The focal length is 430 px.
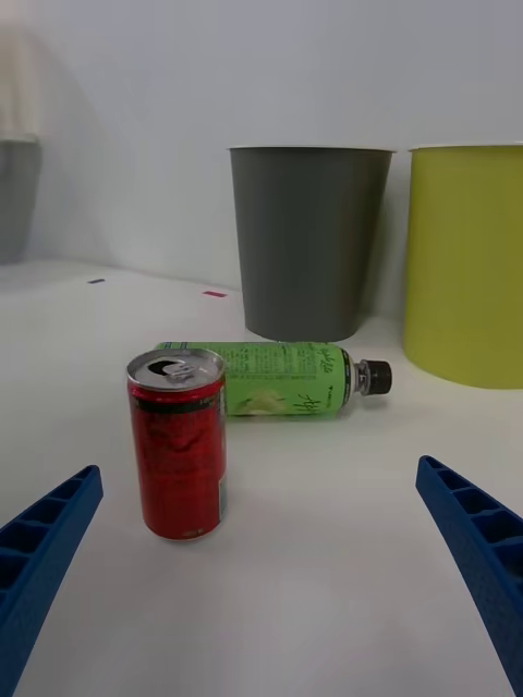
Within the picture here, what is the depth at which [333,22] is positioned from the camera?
542 millimetres

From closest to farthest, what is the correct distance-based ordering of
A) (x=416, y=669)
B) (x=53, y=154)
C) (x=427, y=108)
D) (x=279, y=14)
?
(x=416, y=669) < (x=427, y=108) < (x=279, y=14) < (x=53, y=154)

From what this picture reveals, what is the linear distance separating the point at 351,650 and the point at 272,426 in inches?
7.56

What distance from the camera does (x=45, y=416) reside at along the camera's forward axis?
380 mm

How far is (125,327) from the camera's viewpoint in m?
0.59

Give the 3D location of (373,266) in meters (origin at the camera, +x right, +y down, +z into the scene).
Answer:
(0.166, -0.122, 0.627)

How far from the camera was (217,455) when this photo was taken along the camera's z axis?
240 millimetres

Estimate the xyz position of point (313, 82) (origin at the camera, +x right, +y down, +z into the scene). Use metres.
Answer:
(0.072, -0.364, 0.576)

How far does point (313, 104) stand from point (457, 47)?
184mm

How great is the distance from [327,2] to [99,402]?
0.57 m

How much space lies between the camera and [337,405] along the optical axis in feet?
1.20

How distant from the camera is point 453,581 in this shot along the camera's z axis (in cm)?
23.3

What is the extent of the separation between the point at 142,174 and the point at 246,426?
0.62 metres

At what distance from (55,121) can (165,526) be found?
0.93 metres

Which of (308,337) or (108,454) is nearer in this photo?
(108,454)

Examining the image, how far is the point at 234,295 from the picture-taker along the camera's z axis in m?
0.75

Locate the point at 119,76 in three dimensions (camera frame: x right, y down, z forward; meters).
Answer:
(-0.252, -0.489, 0.757)

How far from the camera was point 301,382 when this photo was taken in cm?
35.3

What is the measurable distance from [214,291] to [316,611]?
0.62 meters

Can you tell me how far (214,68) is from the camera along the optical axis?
0.65m

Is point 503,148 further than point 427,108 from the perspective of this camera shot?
No

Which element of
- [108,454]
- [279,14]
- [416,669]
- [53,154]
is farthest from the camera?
[53,154]

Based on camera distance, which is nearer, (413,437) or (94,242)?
(413,437)
